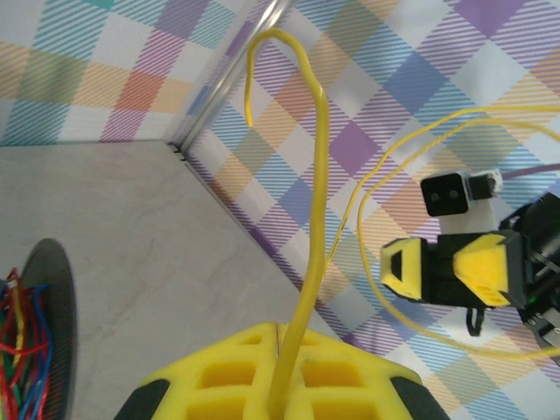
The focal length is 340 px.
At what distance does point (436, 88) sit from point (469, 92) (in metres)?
0.058

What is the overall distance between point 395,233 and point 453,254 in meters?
0.434

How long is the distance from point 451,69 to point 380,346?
0.612 metres

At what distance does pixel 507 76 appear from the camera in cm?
60.6

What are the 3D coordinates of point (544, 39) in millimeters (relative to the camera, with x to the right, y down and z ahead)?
(454, -289, 574)

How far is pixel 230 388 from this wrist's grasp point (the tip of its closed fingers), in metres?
0.033

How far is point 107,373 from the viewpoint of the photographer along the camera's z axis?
1.340 feet

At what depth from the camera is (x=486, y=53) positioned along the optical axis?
0.613 metres

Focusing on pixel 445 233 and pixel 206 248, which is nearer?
pixel 445 233

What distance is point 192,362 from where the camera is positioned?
69mm

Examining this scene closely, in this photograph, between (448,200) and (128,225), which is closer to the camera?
(448,200)

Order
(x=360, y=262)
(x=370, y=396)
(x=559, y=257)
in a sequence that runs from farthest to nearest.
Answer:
1. (x=360, y=262)
2. (x=559, y=257)
3. (x=370, y=396)

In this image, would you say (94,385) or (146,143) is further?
(146,143)

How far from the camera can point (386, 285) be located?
12.27 inches

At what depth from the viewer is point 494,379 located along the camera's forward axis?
703 mm

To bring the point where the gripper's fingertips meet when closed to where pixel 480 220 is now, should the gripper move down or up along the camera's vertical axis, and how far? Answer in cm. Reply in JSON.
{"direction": "up", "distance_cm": 2.6}

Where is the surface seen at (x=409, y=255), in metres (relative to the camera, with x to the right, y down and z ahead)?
(0.122, 0.041, 0.310)

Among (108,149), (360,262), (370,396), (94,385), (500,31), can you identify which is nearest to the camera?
(370,396)

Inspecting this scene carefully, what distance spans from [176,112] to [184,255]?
0.376 meters

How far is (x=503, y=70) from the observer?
607mm

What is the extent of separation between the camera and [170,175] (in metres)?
0.775

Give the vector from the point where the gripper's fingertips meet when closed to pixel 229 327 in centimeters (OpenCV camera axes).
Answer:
(-7.7, 16.1, 48.5)

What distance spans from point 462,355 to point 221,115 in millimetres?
784

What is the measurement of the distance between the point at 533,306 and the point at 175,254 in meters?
0.519

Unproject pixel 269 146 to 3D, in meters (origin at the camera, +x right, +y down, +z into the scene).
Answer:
(-0.012, -0.157, 0.837)

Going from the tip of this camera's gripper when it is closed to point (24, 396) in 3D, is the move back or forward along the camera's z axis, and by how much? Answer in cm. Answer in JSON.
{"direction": "forward", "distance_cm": 14.6}

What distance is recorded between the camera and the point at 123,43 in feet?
1.876
